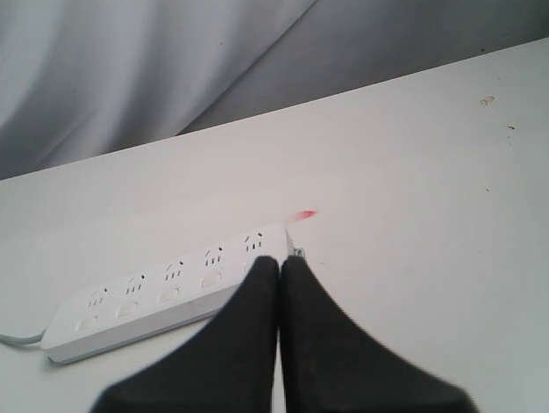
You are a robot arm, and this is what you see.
### How much extra distance from the camera does the switches at 170,293 have compared with the spot at 511,269? A rough figure will do.
by 8 centimeters

### Check if the spot at 296,358 is closer to camera than the spot at 431,201.
yes

### Could you estimate how far the spot at 385,271 is from the camera? A rough figure will do.
36 centimeters or so.

### What is the depth value of the spot at 203,315? A rough figure will do.
Maybe 39 centimeters.

